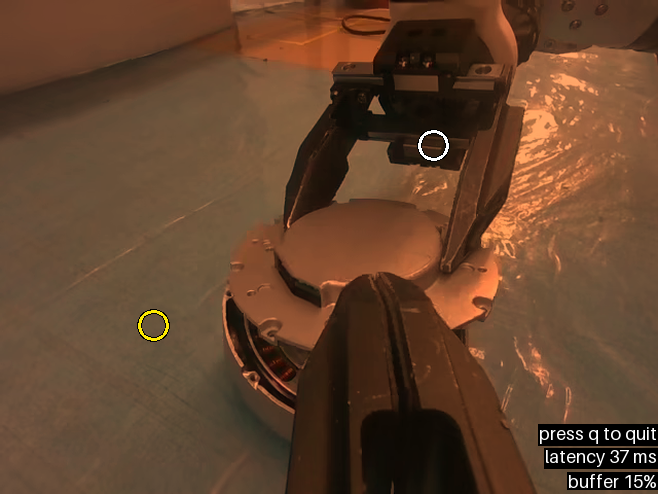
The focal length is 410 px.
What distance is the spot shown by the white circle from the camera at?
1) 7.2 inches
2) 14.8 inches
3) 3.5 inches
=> 1
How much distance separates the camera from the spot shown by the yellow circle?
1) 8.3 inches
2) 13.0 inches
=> 1
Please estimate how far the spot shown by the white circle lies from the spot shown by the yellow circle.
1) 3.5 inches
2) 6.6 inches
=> 2
